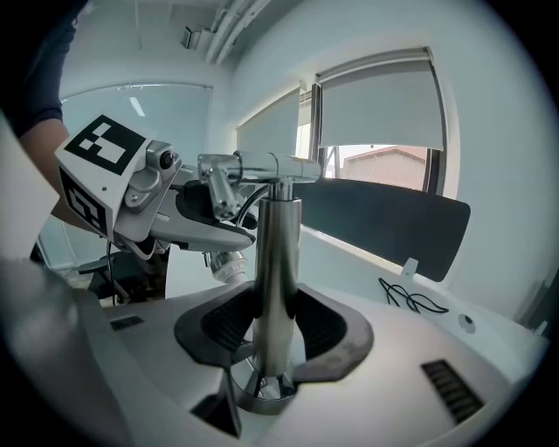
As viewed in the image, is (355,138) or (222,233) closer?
(222,233)

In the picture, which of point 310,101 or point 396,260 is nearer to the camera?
point 396,260

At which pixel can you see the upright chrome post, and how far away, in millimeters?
(277, 261), 77 millimeters

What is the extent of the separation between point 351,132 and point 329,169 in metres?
0.396

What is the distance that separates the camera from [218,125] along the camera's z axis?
61.34 inches

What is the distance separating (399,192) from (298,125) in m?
0.850

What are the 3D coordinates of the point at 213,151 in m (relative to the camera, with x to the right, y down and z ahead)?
(-0.943, -1.010, 1.659)

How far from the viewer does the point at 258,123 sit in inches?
48.35

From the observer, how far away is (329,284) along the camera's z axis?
30.9 cm

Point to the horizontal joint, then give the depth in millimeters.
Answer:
[263,164], 65 millimeters

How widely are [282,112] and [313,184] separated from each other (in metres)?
0.840

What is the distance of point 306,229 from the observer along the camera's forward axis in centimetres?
67.5

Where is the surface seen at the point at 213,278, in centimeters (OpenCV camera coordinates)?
(-16.4, 14.4, 29.6)

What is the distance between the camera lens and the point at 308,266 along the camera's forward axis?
1.256ft

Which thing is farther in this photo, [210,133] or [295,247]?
[210,133]

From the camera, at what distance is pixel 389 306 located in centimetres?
21.9

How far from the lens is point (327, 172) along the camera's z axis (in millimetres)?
990

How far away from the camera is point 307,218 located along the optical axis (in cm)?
63.7

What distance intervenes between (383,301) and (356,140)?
76.5 centimetres
